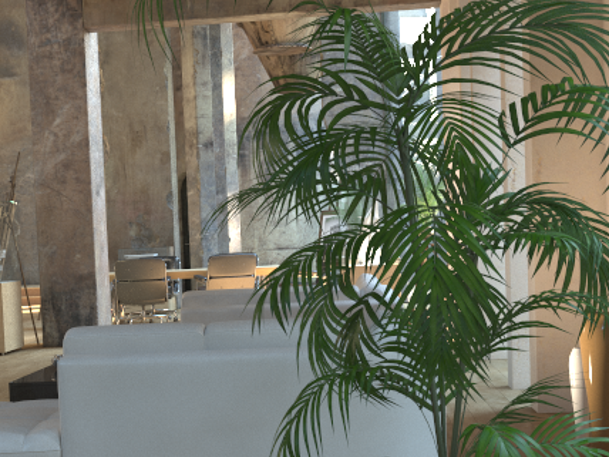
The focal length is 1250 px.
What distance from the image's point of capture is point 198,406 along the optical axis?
434 cm

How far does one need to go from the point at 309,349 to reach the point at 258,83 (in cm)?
2325

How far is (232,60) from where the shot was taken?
945 inches

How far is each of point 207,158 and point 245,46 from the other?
778 centimetres

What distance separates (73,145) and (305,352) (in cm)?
916

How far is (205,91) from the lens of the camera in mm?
19236

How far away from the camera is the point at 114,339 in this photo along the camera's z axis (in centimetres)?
447

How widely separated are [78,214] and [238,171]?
13538mm

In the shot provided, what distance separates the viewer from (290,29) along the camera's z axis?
57.0 ft

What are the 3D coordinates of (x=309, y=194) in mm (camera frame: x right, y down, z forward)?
(10, -88, 3354)

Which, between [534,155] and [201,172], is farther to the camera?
[201,172]

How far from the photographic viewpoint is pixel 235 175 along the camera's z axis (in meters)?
23.9

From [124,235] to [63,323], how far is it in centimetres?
704

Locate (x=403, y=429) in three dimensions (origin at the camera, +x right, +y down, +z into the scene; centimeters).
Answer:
(34, 69, 431)

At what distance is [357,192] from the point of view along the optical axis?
3.69 meters

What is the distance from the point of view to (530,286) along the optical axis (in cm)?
718

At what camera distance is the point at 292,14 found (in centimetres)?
1313

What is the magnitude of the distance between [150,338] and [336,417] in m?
0.73

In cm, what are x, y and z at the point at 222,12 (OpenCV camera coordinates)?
(-85, -220, 1303)
